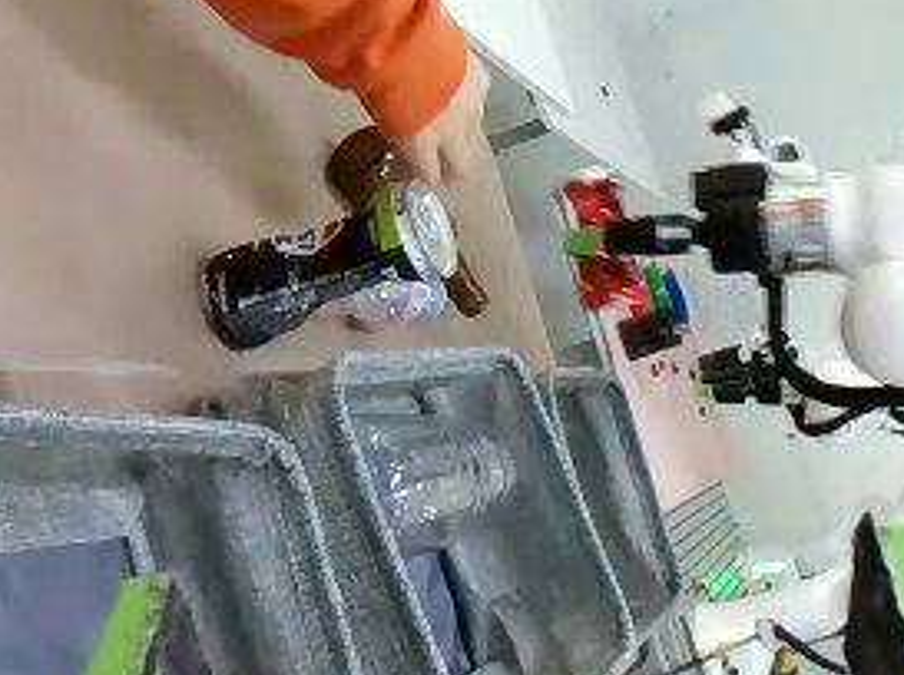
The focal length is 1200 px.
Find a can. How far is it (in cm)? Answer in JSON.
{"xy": [259, 289], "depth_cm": 62.4}
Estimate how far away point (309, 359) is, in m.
0.736
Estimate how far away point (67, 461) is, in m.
0.444
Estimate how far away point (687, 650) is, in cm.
196.9
